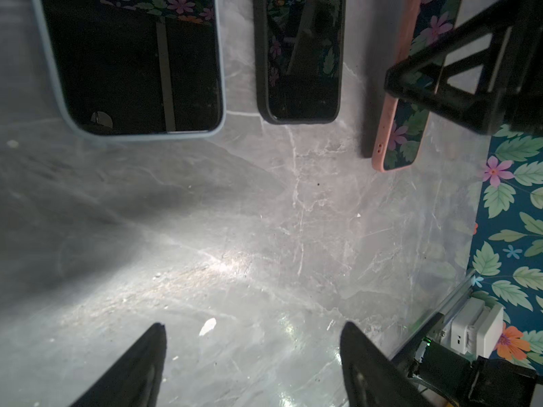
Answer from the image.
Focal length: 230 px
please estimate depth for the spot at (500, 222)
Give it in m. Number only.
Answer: 0.562
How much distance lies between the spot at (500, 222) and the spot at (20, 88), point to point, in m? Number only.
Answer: 0.789
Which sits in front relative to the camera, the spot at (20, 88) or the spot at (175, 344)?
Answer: spot at (20, 88)
